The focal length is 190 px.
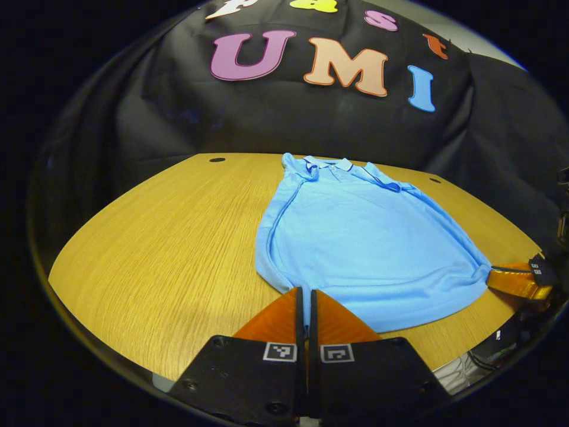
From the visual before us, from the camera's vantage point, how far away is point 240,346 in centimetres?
6.3

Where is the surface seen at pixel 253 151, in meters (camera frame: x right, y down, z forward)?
(-0.123, -0.265, 0.679)

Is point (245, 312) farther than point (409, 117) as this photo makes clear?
No

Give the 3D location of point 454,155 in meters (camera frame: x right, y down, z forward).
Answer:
(0.810, -0.336, 0.599)

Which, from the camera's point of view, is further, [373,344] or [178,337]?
[178,337]

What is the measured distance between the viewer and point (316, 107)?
1.882 ft

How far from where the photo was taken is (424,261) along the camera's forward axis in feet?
0.58

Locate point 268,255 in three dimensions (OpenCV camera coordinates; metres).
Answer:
(-0.016, 0.046, 0.182)

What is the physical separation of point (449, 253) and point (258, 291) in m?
0.25

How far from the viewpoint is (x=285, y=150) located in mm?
679

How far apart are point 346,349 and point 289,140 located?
0.70m

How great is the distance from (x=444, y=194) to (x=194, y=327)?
67.3 cm

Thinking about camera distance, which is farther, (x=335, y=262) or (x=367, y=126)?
(x=367, y=126)

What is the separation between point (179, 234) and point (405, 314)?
0.873 feet

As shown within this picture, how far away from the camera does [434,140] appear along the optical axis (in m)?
0.60

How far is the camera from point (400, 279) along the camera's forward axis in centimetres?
15.5

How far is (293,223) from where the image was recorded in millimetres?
249

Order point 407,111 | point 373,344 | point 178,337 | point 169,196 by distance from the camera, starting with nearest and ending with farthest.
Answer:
point 373,344 → point 178,337 → point 169,196 → point 407,111

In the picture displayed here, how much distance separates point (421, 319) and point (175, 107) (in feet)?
2.94

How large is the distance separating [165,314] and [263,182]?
33.3cm

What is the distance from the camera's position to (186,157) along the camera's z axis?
2.180 feet

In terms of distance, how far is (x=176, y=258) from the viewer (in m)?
0.18

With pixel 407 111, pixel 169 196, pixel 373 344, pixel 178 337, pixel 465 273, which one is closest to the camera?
pixel 373 344
